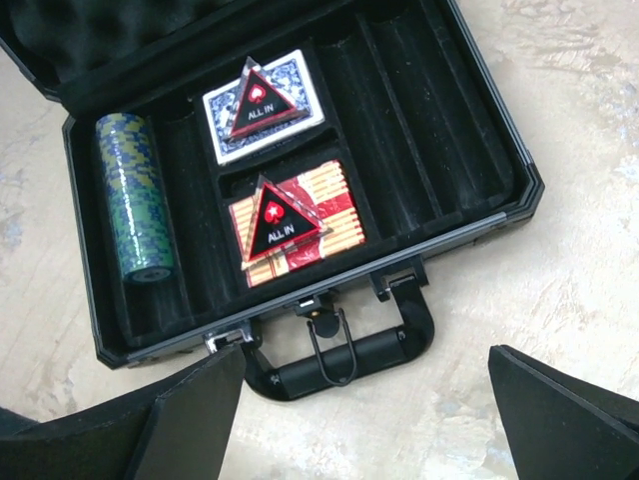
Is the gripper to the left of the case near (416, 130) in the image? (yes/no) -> Yes
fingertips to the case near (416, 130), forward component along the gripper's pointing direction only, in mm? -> Roughly 211 mm
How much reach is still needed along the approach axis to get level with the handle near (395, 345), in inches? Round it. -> Roughly 3 in
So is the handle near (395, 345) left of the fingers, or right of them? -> Right
